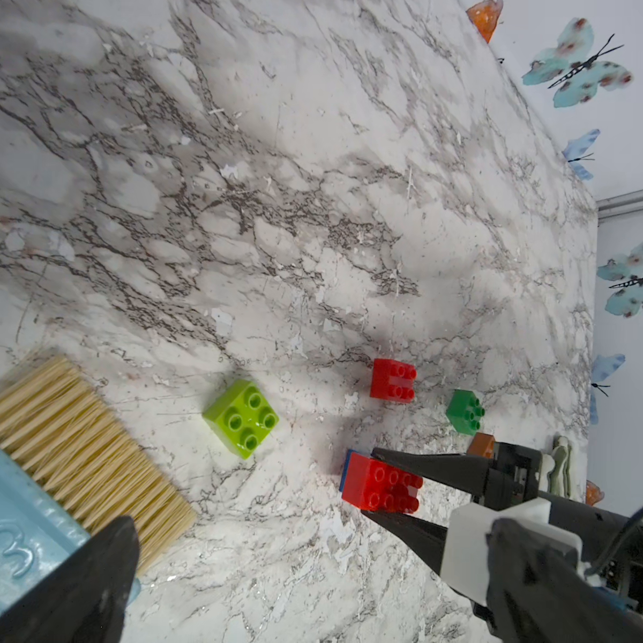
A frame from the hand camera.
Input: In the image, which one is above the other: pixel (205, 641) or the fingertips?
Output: the fingertips
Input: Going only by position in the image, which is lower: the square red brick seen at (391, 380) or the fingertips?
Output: the fingertips
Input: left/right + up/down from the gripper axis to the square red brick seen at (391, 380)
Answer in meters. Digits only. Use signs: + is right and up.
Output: (0.067, -0.081)
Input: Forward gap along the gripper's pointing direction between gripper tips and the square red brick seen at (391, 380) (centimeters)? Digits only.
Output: 18.3
